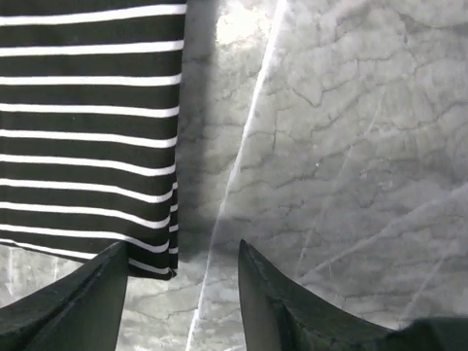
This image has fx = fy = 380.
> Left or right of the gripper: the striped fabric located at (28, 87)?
Left.
